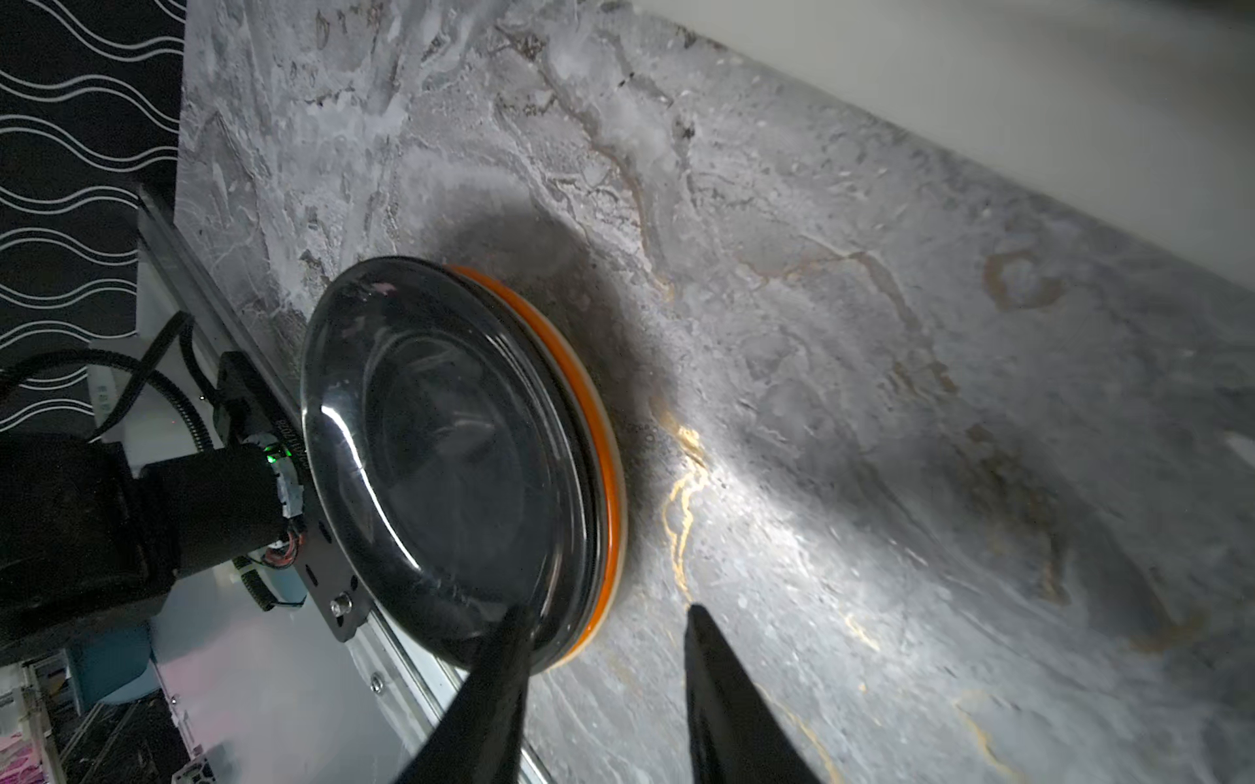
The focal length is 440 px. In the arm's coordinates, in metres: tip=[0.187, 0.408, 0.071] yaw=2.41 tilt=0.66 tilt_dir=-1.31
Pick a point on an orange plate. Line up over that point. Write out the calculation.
Orange plate: pixel (606, 475)
Going straight down, the gripper lands at: (701, 520)
Gap right in the picture: about -0.021 m
Gap up in the picture: about 0.019 m
Picture right, in the arm's axes = (cos(yaw), sin(yaw)) = (cos(2.41), sin(2.41)) = (-0.744, 0.668)
Picture up, in the arm's axes = (-sin(yaw), cos(yaw)) = (-0.668, -0.744)
Move = gap right * picture right + gap up * picture up = -0.021 * (-0.744, 0.668) + 0.019 * (-0.668, -0.744) = (0.003, -0.028) m
Target = tip + move = (0.187, 0.408) + (0.003, -0.028) = (0.190, 0.380) m
Length of the move = sqrt(0.003^2 + (-0.028)^2) = 0.028 m
Lined up before moving (within 0.02 m)? 0.028 >= 0.02, so no
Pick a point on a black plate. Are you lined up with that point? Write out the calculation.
Black plate: pixel (442, 441)
Going straight down, the gripper lands at: (701, 520)
Gap right in the picture: about -0.095 m
Gap up in the picture: about 0.019 m
Picture right, in the arm's axes = (cos(yaw), sin(yaw)) = (cos(2.41), sin(2.41)) = (-0.744, 0.668)
Picture up, in the arm's axes = (-sin(yaw), cos(yaw)) = (-0.668, -0.744)
Move = gap right * picture right + gap up * picture up = -0.095 * (-0.744, 0.668) + 0.019 * (-0.668, -0.744) = (0.058, -0.078) m
Target = tip + move = (0.187, 0.408) + (0.058, -0.078) = (0.245, 0.330) m
Length of the move = sqrt(0.058^2 + (-0.078)^2) = 0.097 m
Lined up (within 0.02 m)? 0.097 >= 0.02, so no
